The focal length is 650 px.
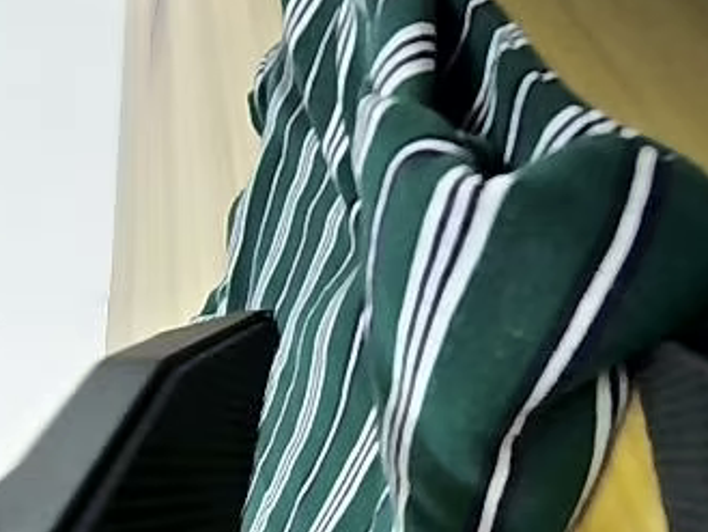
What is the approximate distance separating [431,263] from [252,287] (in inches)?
6.67

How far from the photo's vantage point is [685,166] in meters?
0.077

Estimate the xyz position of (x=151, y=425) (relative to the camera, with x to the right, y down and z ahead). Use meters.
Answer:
(-0.020, 0.016, 0.068)

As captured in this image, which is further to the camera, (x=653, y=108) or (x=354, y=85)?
(x=354, y=85)

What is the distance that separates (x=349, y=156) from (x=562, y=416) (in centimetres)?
12.7

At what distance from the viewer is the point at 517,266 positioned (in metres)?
0.085

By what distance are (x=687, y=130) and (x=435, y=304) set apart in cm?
4.5

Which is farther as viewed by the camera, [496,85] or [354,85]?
[354,85]

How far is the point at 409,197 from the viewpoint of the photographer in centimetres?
10.7

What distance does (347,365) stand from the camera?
18.1 centimetres

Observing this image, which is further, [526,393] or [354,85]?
[354,85]

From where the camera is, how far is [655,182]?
2.97 inches

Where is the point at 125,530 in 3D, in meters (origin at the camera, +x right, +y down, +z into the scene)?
(-0.021, 0.024, 0.063)

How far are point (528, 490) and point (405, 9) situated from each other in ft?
0.352

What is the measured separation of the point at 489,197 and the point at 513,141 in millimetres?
41

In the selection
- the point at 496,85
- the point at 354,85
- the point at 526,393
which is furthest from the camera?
the point at 354,85

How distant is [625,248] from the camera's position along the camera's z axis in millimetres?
77

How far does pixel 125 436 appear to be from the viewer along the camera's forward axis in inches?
2.61

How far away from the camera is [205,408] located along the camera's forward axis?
78mm

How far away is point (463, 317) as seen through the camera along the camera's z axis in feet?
0.306

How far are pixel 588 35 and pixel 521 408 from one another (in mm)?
70

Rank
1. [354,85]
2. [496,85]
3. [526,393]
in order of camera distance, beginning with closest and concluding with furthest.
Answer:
[526,393], [496,85], [354,85]

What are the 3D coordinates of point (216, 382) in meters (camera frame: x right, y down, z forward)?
(-0.016, 0.014, 0.081)
